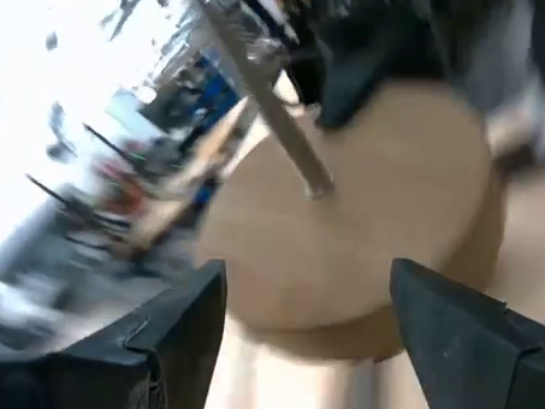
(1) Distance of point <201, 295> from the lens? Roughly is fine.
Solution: 0.08 meters
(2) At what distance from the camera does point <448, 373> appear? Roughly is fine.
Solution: 0.08 meters
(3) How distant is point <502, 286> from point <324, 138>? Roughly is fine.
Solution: 0.40 meters
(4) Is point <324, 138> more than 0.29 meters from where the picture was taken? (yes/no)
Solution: no
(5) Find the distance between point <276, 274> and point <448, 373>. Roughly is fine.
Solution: 0.09 meters
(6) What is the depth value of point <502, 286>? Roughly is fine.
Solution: 0.47 meters
